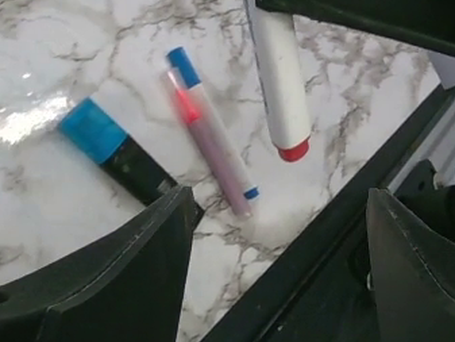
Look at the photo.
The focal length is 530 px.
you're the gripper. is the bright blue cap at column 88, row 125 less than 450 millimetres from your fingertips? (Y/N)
Y
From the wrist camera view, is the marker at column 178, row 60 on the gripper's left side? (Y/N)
Y
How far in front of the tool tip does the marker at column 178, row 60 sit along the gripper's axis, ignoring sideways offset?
about 20.5 centimetres
